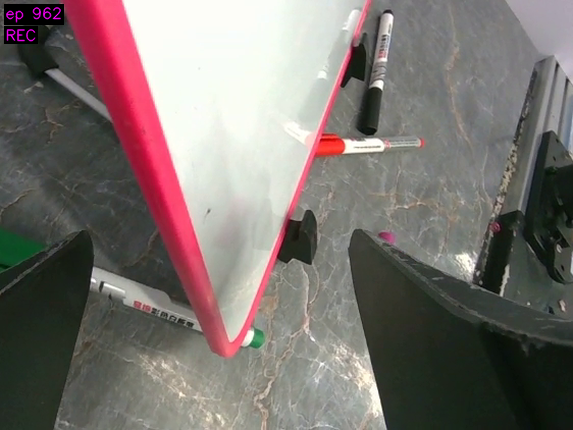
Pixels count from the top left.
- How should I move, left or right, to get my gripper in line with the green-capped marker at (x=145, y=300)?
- left
